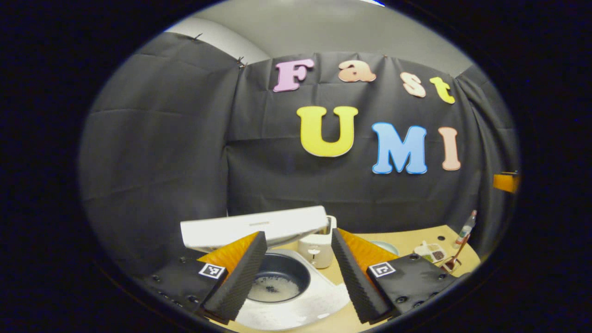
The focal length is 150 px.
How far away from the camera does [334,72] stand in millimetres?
784

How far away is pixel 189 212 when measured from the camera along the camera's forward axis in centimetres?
65.2

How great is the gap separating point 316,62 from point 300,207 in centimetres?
116.1

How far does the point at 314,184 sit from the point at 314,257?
0.50 m

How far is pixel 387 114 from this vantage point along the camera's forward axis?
0.71m

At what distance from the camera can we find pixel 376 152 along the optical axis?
29.68 inches

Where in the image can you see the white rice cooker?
(296, 309)

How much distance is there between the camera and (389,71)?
2.135 feet

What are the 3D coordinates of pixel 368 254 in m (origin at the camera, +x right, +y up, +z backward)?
(0.055, -0.075, -0.085)

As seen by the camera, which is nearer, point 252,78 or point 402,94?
point 402,94

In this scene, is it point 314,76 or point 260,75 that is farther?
point 260,75

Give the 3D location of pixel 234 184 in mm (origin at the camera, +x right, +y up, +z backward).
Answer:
(-449, -128, -990)

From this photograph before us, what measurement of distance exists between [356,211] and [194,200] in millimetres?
970

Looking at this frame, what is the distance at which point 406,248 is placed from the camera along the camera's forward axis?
0.47 metres

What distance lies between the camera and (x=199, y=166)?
74.8cm

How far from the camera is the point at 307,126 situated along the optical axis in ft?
2.80

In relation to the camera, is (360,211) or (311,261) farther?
(360,211)

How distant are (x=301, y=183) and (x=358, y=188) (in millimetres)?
339
